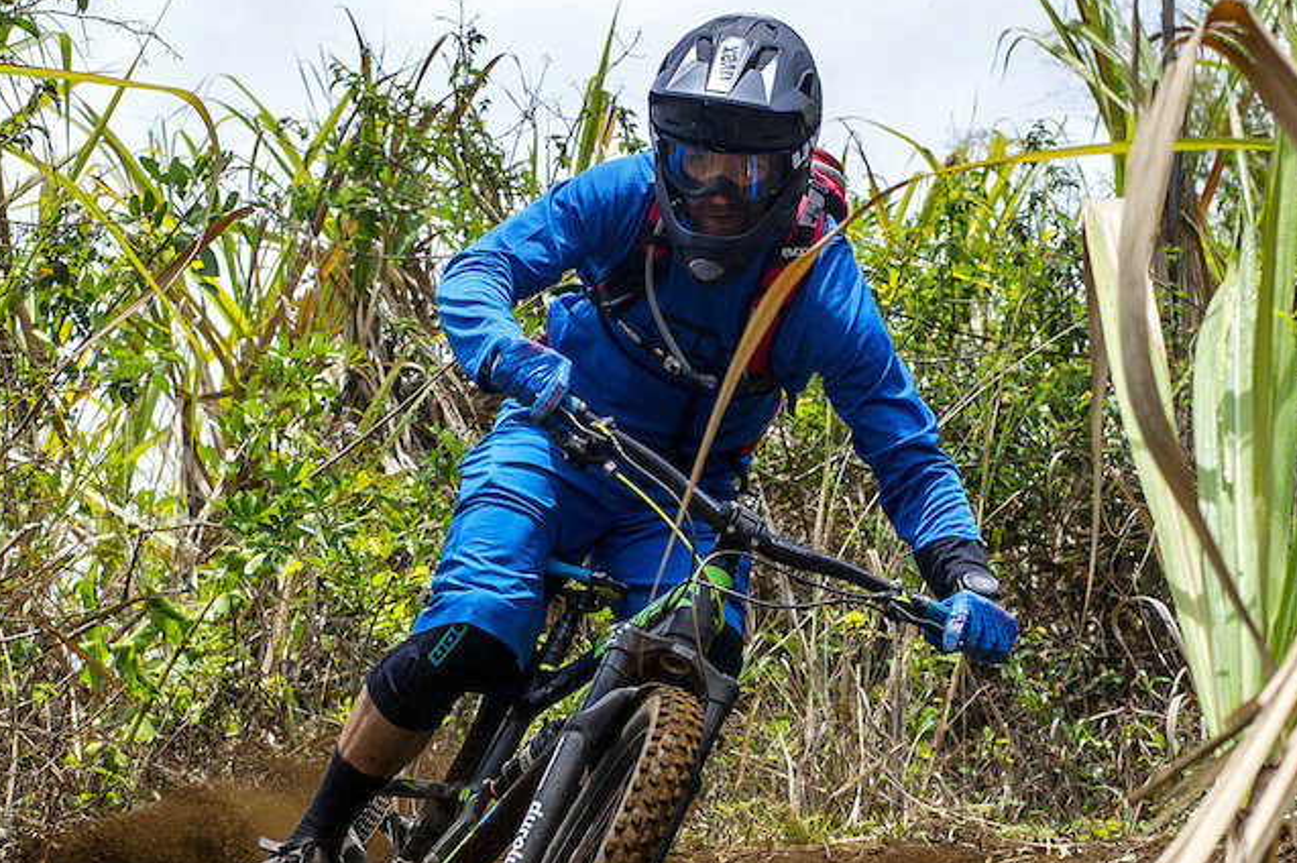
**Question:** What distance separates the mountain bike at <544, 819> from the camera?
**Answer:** 276.1 cm

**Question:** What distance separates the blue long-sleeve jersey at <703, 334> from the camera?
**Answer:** 319.5 cm

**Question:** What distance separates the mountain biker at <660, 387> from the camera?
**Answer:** 323.8 cm

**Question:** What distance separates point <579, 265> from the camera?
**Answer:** 319.3 cm

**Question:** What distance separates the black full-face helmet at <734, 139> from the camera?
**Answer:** 300.9 cm

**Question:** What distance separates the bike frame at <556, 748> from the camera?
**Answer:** 281.9 cm

